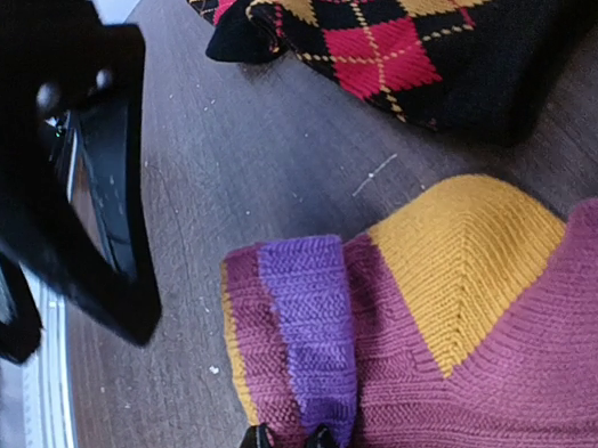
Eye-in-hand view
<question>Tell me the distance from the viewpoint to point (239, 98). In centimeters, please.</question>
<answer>~17.7 cm</answer>
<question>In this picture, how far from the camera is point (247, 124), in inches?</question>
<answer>~6.5 in</answer>
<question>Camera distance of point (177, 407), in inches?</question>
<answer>~5.5 in</answer>
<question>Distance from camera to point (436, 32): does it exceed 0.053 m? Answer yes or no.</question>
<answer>Yes</answer>
